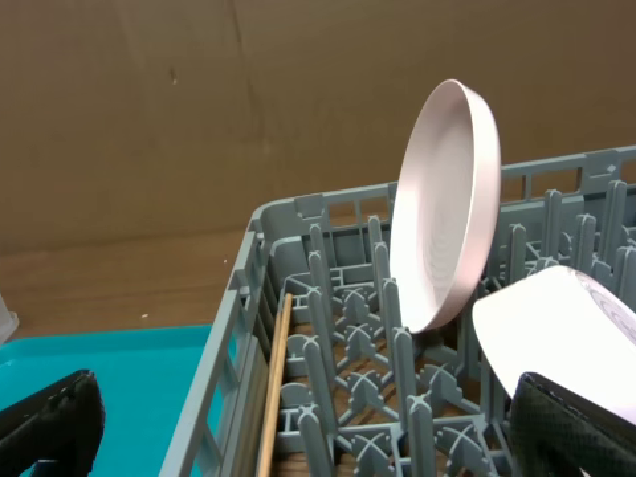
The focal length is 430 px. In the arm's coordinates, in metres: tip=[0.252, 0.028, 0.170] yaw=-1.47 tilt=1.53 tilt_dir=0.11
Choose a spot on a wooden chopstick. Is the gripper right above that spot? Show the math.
Wooden chopstick: at (280, 330)
Going straight down, the gripper lands: below the picture
Error right in the picture ≈ -0.049 m
Error up in the picture ≈ 0.220 m
Picture right, in the arm's axes = (cos(yaw), sin(yaw)) = (cos(-1.47), sin(-1.47)) = (0.101, -0.995)
Picture up, in the arm's axes = (-sin(yaw), cos(yaw)) = (0.995, 0.101)
Move = error right × picture right + error up × picture up = -0.049 × (0.101, -0.995) + 0.220 × (0.995, 0.101) = (0.214, 0.071) m
New position = tip + move = (0.252, 0.028) + (0.214, 0.071) = (0.466, 0.099) m
Distance to move = √(0.214² + 0.071²) = 0.225 m
Lined up (within 0.02 m)? 0.225 ≥ 0.02, so no
